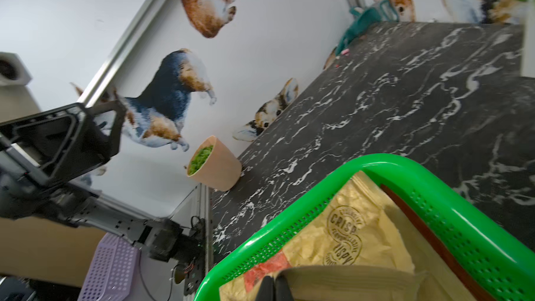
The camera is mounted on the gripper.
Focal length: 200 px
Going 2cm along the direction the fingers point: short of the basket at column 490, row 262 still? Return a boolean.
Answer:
True
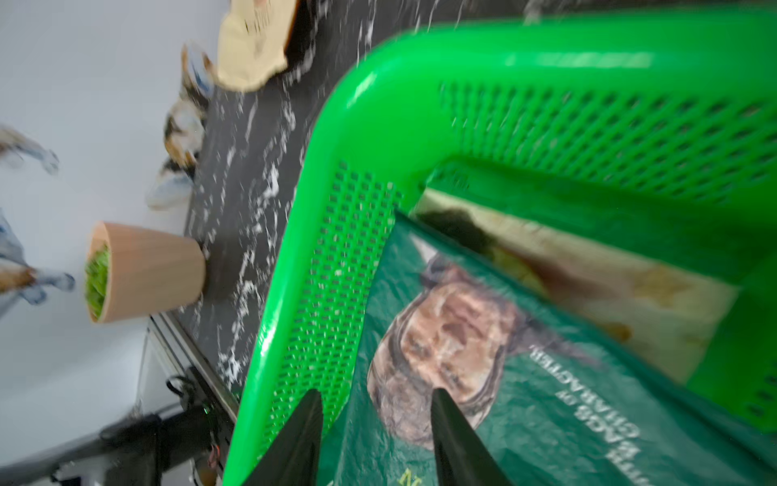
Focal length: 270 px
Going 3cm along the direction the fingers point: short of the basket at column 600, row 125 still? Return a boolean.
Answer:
True
